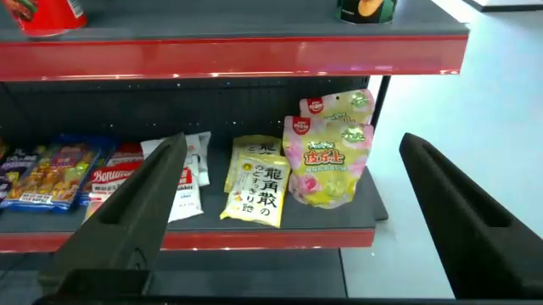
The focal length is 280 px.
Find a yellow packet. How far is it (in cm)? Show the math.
Position in the image: (259, 191)
Endpoints: (233, 184), (284, 193)
Apparent span = sqrt((284 - 233)**2 + (193 - 184)**2) = 52 px
Physical span ~ 12.0 cm
Depth = focal length * physical span / apparent span = 280 * 12.0 / 52 = 64.6 cm
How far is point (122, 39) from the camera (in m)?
0.294
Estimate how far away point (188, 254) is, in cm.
97.0
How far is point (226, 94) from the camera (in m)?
0.701
